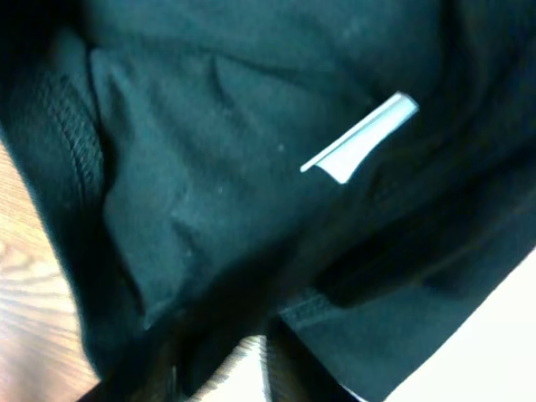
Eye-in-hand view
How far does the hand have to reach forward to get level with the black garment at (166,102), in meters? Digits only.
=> 0.101
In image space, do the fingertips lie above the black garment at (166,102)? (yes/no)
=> No.
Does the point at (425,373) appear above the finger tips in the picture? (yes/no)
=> No.
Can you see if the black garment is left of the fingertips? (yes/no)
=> Yes.
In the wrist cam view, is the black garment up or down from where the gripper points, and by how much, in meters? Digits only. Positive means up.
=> +0.042
